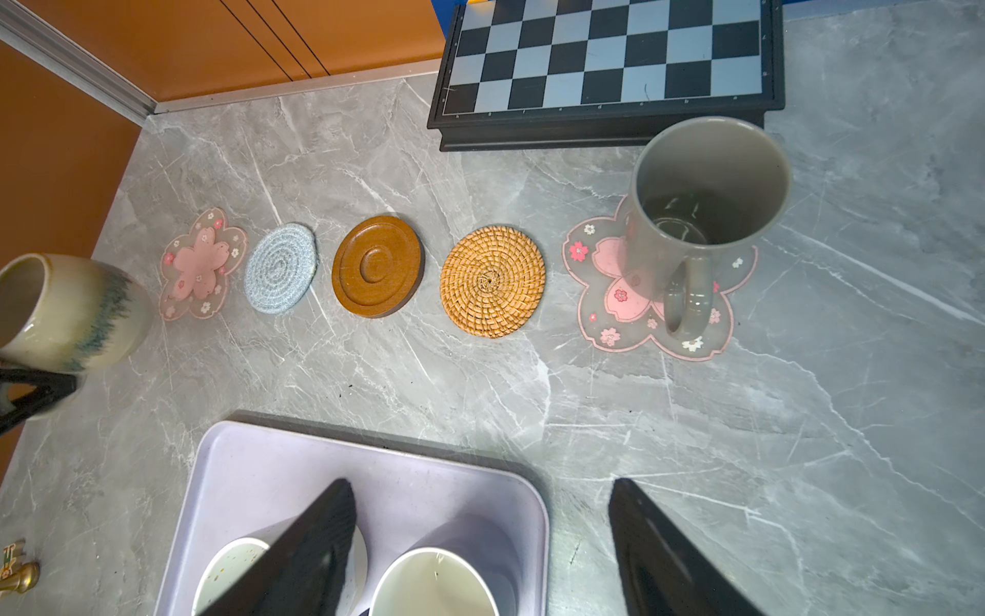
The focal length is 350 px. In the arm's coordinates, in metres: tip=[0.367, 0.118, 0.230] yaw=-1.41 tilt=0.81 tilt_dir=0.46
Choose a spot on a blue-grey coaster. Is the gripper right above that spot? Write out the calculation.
Blue-grey coaster: pixel (282, 264)
Spot straight below the gripper: (551, 438)
Error right in the image ≈ -0.311 m
Error up in the image ≈ 0.183 m
Image right, in the arm's axes = (cos(yaw), sin(yaw)) = (cos(-1.41), sin(-1.41)) = (0.160, -0.987)
Image up, in the arm's axes = (-sin(yaw), cos(yaw)) = (0.987, 0.160)
Move = error right × image right + error up × image up = -0.311 × (0.160, -0.987) + 0.183 × (0.987, 0.160) = (0.131, 0.336) m
Target = tip + move = (0.367, 0.118) + (0.131, 0.336) = (0.498, 0.454) m
Length of the move = √(0.131² + 0.336²) = 0.361 m
Lined up (within 0.02 m)? 0.361 ≥ 0.02, so no
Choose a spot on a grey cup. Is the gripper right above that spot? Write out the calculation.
Grey cup: pixel (709, 187)
Spot straight below the gripper: (551, 438)
Error right in the image ≈ 0.128 m
Error up in the image ≈ 0.162 m
Image right, in the arm's axes = (cos(yaw), sin(yaw)) = (cos(-1.41), sin(-1.41)) = (0.160, -0.987)
Image up, in the arm's axes = (-sin(yaw), cos(yaw)) = (0.987, 0.160)
Move = error right × image right + error up × image up = 0.128 × (0.160, -0.987) + 0.162 × (0.987, 0.160) = (0.180, -0.100) m
Target = tip + move = (0.367, 0.118) + (0.180, -0.100) = (0.547, 0.018) m
Length of the move = √(0.180² + (-0.100)²) = 0.206 m
Lined up (within 0.02 m)? 0.206 ≥ 0.02, so no
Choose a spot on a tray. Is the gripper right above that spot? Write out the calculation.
Tray: pixel (261, 471)
Spot straight below the gripper: (551, 438)
Error right in the image ≈ -0.301 m
Error up in the image ≈ -0.034 m
Image right, in the arm's axes = (cos(yaw), sin(yaw)) = (cos(-1.41), sin(-1.41)) = (0.160, -0.987)
Image up, in the arm's axes = (-sin(yaw), cos(yaw)) = (0.987, 0.160)
Move = error right × image right + error up × image up = -0.301 × (0.160, -0.987) + (-0.034) × (0.987, 0.160) = (-0.082, 0.292) m
Target = tip + move = (0.367, 0.118) + (-0.082, 0.292) = (0.285, 0.410) m
Length of the move = √((-0.082)² + 0.292²) = 0.303 m
Lined up (within 0.02 m)? 0.303 ≥ 0.02, so no
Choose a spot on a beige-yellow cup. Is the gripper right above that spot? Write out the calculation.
Beige-yellow cup: pixel (77, 313)
Spot straight below the gripper: (551, 438)
Error right in the image ≈ -0.377 m
Error up in the image ≈ 0.097 m
Image right, in the arm's axes = (cos(yaw), sin(yaw)) = (cos(-1.41), sin(-1.41)) = (0.160, -0.987)
Image up, in the arm's axes = (-sin(yaw), cos(yaw)) = (0.987, 0.160)
Move = error right × image right + error up × image up = -0.377 × (0.160, -0.987) + 0.097 × (0.987, 0.160) = (0.035, 0.388) m
Target = tip + move = (0.367, 0.118) + (0.035, 0.388) = (0.402, 0.506) m
Length of the move = √(0.035² + 0.388²) = 0.390 m
Lined up (within 0.02 m)? 0.390 ≥ 0.02, so no
